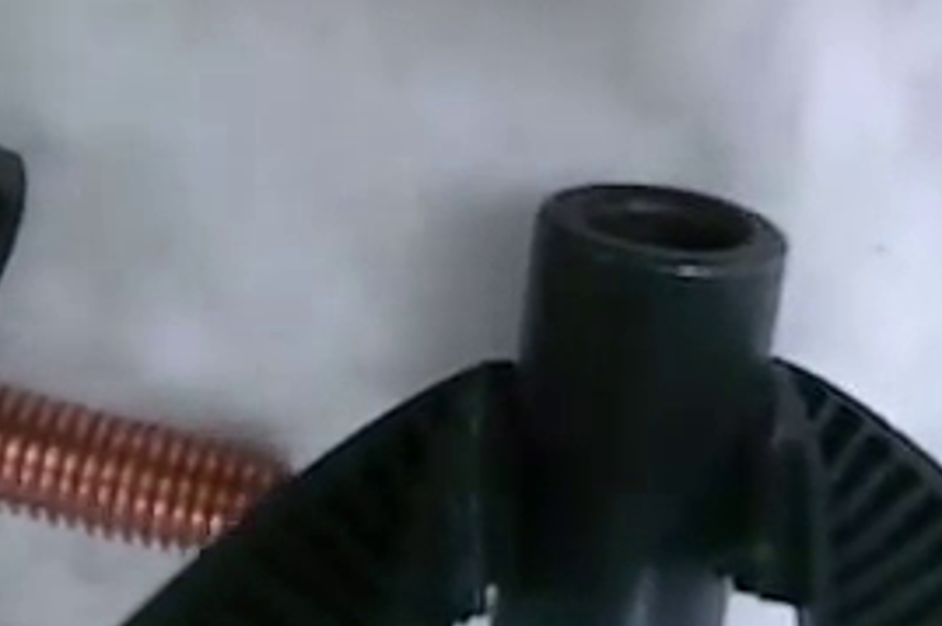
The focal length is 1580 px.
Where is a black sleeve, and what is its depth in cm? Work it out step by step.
Location: (649, 333)
Edge pixels: (525, 424), (776, 468)
Apparent span = sqrt((776 - 525)^2 + (468 - 424)^2) = 255 px
Real span ≈ 1.9 cm
Distance from the camera = focal length * real span / apparent span = 1580 * 1.9 / 255 = 11.8 cm
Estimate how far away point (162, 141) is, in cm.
12.3
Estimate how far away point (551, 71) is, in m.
0.120
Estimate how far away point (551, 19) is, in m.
0.119
